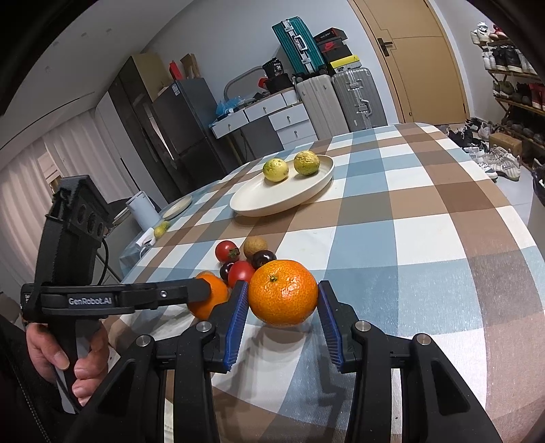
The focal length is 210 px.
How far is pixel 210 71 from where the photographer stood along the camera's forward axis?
1.855 metres

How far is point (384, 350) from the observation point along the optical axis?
61mm

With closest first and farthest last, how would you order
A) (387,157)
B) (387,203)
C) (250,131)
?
(387,203) → (387,157) → (250,131)

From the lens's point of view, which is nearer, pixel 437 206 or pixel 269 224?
pixel 437 206

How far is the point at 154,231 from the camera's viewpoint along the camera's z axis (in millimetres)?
762

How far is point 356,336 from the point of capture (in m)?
0.072

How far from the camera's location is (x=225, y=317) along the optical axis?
0.279ft

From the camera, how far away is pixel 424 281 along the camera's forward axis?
0.131 metres

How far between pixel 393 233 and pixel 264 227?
179mm

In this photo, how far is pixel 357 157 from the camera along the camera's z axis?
14.80 inches

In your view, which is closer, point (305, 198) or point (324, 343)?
point (324, 343)

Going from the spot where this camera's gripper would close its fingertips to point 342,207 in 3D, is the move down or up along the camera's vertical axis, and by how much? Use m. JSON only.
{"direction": "up", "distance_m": 0.072}

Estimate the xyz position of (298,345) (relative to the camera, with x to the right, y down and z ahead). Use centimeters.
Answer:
(1.2, 8.0, 13.8)

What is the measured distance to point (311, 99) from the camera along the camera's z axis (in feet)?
4.966

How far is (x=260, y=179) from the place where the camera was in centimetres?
43.6

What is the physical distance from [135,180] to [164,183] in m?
0.730

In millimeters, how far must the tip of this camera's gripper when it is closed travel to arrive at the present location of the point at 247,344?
66

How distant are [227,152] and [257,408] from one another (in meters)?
2.427

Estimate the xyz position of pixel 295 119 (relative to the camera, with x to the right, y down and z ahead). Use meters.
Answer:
(0.123, -1.040, 1.672)

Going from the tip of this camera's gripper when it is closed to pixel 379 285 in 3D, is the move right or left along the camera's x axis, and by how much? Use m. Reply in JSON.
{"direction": "right", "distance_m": 0.076}

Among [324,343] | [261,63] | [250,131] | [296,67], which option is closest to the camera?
[324,343]

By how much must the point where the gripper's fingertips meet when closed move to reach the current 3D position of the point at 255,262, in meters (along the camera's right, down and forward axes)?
(-0.028, -0.010, 0.080)

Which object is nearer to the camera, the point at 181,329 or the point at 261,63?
the point at 181,329

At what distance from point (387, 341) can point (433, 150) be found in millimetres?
371

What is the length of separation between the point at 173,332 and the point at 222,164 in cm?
220.6

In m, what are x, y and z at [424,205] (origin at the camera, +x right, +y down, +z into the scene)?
(0.159, -0.033, 0.193)

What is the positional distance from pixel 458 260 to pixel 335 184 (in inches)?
8.98
